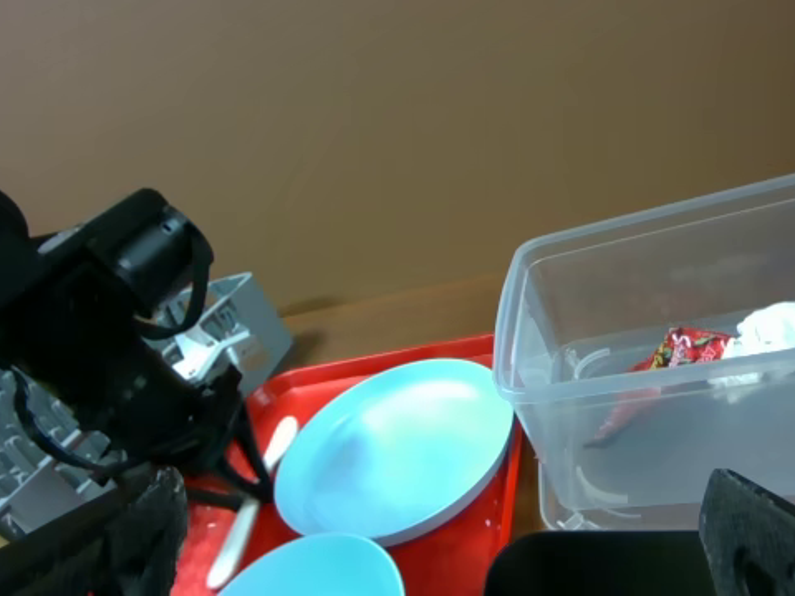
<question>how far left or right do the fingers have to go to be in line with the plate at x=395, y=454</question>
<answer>left 38 millimeters</answer>
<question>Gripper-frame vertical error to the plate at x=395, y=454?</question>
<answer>down 202 millimeters</answer>
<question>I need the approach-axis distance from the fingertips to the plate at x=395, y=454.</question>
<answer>242 millimeters</answer>
